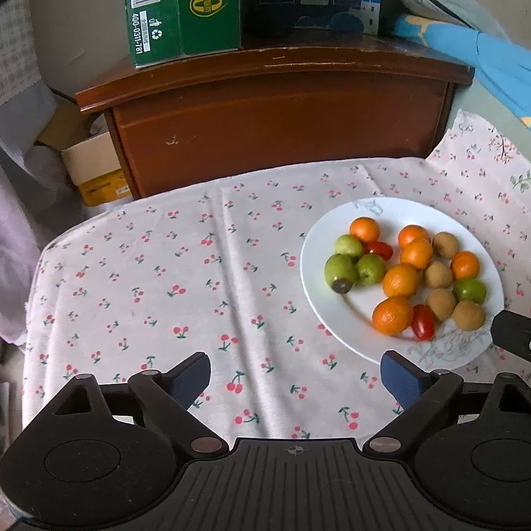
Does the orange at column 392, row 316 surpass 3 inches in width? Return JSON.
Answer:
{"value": false}
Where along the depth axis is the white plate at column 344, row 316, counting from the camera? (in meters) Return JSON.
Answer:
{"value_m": 0.244}
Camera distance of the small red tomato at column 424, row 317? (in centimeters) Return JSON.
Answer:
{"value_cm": 23.0}
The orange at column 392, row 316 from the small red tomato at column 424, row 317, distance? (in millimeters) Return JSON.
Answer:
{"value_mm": 31}
